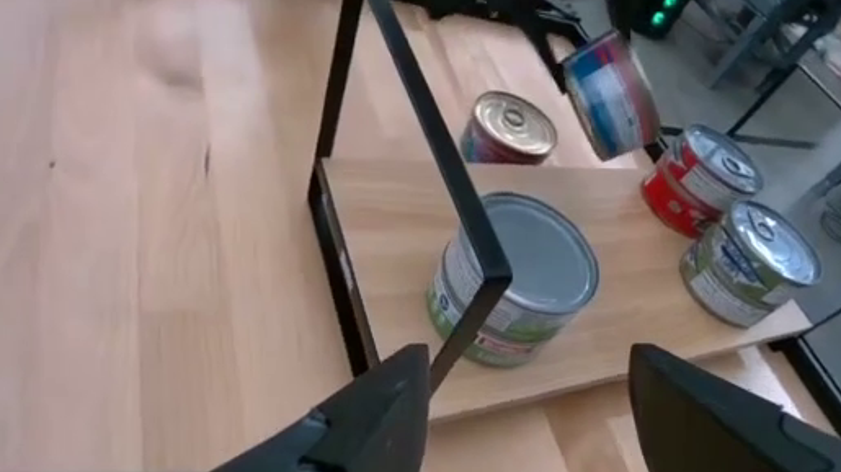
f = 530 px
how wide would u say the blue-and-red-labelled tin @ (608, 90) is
Close to 0.049 m.
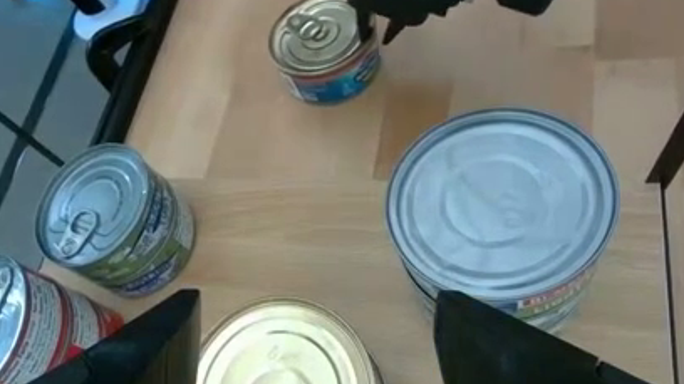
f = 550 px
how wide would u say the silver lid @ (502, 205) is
Close to 0.087 m.
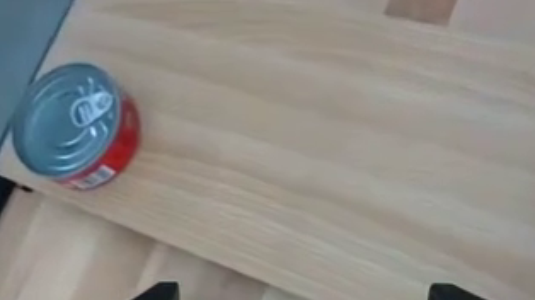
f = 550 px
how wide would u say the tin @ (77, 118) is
Close to 0.090 m.
